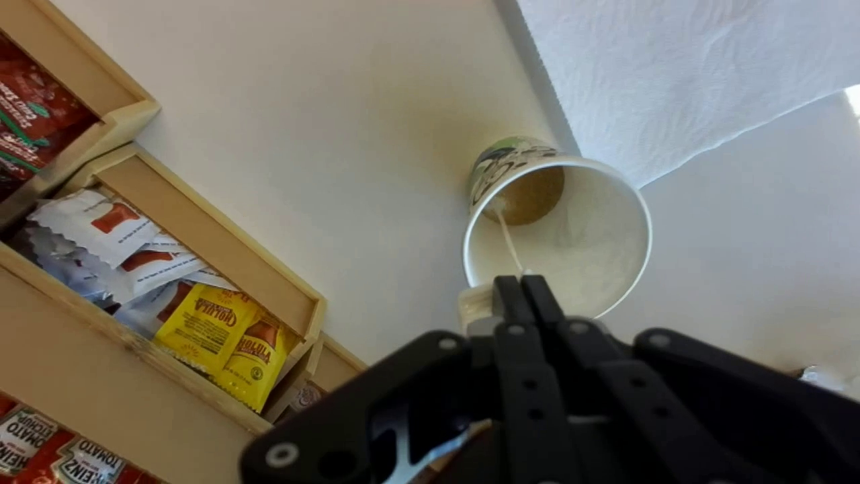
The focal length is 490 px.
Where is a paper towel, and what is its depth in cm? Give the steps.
Position in the image: (676, 72)
Edges: (555, 93), (832, 93)
Apparent size = 832 - 555 = 277 px
Physical size ≈ 17.8 cm
Depth = focal length · physical size / apparent size = 490 · 17.8 / 277 = 31.5 cm
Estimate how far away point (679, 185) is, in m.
0.344
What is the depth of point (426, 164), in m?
0.332
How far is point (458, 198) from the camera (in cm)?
34.4
